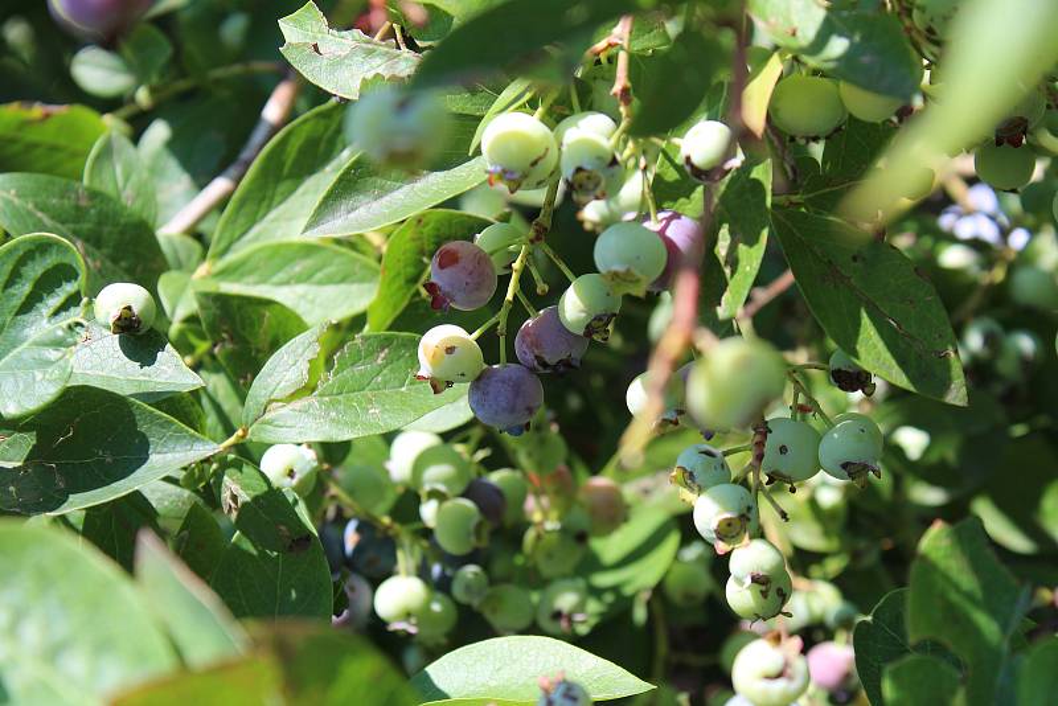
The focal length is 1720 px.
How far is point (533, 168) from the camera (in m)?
0.27
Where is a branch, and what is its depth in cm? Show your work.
Position in the image: (685, 287)
Edges: (634, 462), (745, 25)
Apparent size = √((745 − 634)² + (462 − 25)²) = 451 px
Actual size ≈ 5.1 cm
Distance from the camera = focal length × actual size ÷ apparent size = 1720 × 5.1 ÷ 451 = 19.5 cm
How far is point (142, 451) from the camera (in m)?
0.29
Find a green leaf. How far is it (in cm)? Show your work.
Position in the image: (359, 394)
Edges: (250, 436), (464, 386)
Apparent size = √((464 − 250)² + (436 − 386)²) = 220 px
Actual size ≈ 4.0 cm
Distance from the camera = focal length × actual size ÷ apparent size = 1720 × 4.0 ÷ 220 = 31.3 cm
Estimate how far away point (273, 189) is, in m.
0.39
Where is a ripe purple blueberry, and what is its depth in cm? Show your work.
Position in the image: (677, 245)
Edges: (667, 288), (681, 213)
Apparent size = √((681 − 667)² + (288 − 213)²) = 76 px
Actual size ≈ 1.2 cm
Distance from the camera = focal length × actual size ÷ apparent size = 1720 × 1.2 ÷ 76 = 27.2 cm
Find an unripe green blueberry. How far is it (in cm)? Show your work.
Position in the image: (734, 382)
Edges: (691, 413), (778, 353)
Apparent size = √((778 − 691)² + (413 − 353)²) = 106 px
Actual size ≈ 1.2 cm
Distance from the camera = focal length × actual size ÷ apparent size = 1720 × 1.2 ÷ 106 = 19.5 cm
